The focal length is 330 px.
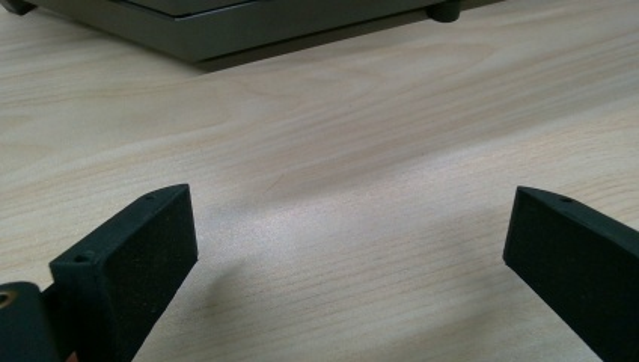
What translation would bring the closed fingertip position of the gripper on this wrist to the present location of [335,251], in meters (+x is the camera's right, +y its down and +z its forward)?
(-0.003, 0.023, 0.032)

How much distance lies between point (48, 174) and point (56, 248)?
0.05 metres

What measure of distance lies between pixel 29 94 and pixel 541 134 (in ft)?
1.04

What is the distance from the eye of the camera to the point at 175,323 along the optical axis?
0.13 m

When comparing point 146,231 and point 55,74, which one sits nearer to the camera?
point 146,231

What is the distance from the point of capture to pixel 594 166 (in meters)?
0.17

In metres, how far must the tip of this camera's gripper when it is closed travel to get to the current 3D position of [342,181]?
0.05

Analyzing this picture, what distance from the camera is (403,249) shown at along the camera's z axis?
14.5 cm

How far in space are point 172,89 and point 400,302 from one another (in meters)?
0.19

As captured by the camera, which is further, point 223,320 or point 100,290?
point 223,320

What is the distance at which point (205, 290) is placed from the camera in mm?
138

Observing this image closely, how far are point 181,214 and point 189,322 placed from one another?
0.07 metres

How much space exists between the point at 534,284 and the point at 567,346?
5.9 centimetres

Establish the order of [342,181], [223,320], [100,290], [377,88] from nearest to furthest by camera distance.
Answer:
1. [100,290]
2. [223,320]
3. [342,181]
4. [377,88]

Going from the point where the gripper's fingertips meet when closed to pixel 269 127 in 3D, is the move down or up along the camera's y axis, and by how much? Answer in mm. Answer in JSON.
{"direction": "up", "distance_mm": 39}

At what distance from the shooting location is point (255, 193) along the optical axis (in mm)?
164

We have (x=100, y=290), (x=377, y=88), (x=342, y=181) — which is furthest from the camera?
(x=377, y=88)

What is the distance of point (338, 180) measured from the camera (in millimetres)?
167

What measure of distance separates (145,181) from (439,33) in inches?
8.57

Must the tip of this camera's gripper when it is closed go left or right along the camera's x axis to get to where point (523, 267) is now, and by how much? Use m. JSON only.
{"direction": "right", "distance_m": 0.048}

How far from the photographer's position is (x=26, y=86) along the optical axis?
220 mm

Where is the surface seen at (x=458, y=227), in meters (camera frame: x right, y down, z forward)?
(0.064, 0.021, 0.150)

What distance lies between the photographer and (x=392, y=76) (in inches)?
8.30

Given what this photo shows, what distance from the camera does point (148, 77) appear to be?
0.720ft

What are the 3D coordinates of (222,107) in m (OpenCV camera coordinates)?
(-0.060, -0.045, 0.201)

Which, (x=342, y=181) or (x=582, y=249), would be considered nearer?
(x=582, y=249)

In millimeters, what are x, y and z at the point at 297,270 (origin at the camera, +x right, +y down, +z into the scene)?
(-10, 38, 141)
